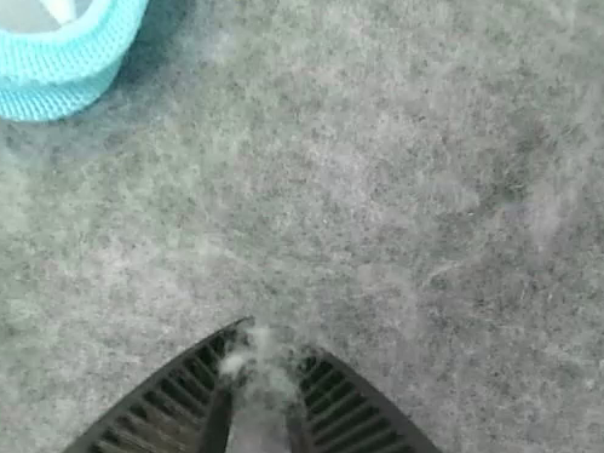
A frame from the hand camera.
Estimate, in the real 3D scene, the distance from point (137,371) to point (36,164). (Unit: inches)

About 2.3 in.

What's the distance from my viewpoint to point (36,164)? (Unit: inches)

5.5 in or so.

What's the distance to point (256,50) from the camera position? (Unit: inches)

Depth: 5.9 in.

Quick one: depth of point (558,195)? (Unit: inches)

The camera is 5.9 in from point (558,195).

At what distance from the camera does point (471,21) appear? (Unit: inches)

6.2 in.

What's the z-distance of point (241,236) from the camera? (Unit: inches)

Looks like 5.5 in.

